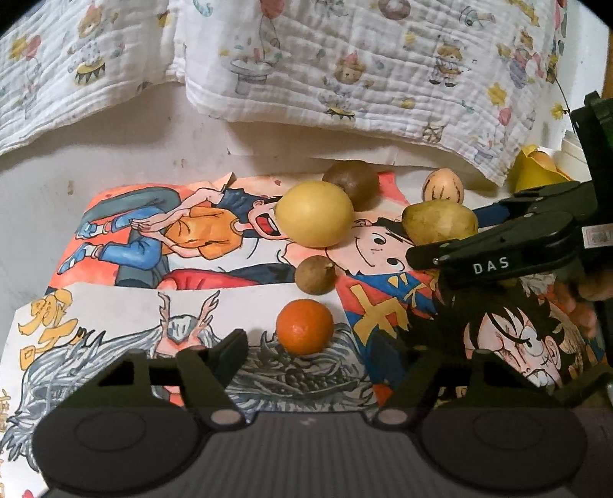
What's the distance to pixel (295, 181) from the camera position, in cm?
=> 31.2 centimeters
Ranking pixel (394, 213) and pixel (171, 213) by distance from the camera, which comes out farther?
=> pixel (394, 213)
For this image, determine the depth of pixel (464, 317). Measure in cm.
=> 19.5 centimeters
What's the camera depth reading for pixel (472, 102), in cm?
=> 25.4 centimeters
